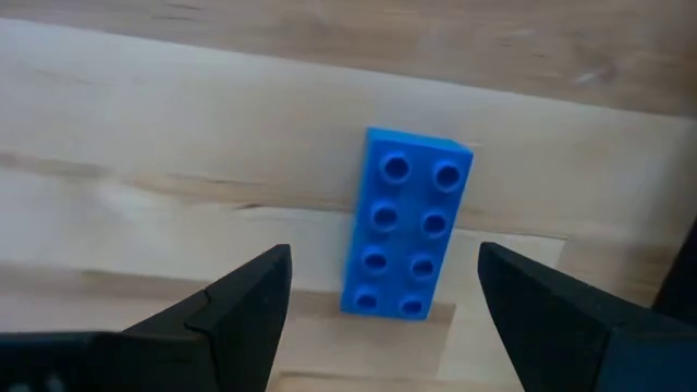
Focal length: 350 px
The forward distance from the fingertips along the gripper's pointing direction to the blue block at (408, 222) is 2.1 cm.
